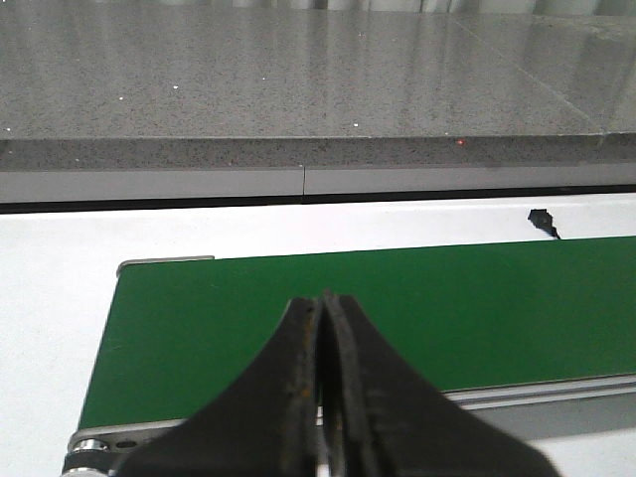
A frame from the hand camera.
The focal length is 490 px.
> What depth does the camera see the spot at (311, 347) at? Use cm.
9.2 cm.
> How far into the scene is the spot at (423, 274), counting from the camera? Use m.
0.421 m.
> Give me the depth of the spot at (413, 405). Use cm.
7.0 cm.
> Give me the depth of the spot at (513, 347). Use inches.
14.2 in.
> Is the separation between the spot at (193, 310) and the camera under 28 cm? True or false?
False.
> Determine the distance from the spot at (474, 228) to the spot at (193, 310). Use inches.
14.5 in.
